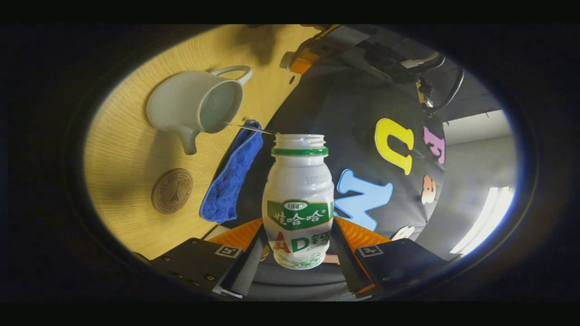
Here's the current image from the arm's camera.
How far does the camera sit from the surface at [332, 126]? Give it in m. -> 0.620 meters
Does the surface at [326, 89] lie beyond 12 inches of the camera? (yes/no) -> yes
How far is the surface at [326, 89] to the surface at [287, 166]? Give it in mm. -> 695 millimeters
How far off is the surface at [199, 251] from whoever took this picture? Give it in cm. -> 6.9 centimeters
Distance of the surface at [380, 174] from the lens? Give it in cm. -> 62.8 centimeters
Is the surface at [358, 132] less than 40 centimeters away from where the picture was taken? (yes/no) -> no
